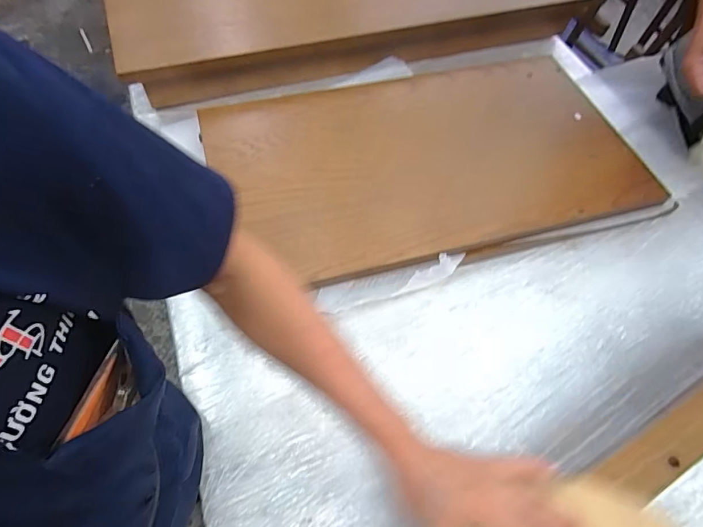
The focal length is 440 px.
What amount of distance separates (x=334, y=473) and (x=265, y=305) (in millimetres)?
287

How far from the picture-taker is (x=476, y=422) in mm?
577

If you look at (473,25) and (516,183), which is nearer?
(516,183)

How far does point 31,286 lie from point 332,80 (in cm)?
83.0

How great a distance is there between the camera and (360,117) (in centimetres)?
80.5

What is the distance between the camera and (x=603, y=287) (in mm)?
707

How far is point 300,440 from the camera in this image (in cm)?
55.6

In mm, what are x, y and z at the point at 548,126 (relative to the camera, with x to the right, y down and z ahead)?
(368, -256, 826)

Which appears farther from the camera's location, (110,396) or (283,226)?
(283,226)

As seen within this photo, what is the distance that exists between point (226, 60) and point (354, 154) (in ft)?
0.974

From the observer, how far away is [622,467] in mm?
370

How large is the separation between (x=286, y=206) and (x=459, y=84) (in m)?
0.463

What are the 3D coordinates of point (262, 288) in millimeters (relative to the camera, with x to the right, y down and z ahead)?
(-74, 20, 360)

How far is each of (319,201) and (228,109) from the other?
0.278m

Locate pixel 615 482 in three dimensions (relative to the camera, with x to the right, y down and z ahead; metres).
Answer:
(0.216, 0.179, 0.362)

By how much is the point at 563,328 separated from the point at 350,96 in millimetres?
553

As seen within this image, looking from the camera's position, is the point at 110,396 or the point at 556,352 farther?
the point at 556,352

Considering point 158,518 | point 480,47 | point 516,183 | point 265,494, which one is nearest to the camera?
point 158,518

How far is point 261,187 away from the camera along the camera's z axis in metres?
0.693

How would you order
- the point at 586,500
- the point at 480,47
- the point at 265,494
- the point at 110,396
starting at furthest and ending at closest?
1. the point at 480,47
2. the point at 265,494
3. the point at 586,500
4. the point at 110,396

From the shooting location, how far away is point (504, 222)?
685 millimetres

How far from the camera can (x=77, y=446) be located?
21.9 centimetres

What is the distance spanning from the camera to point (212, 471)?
0.533 meters
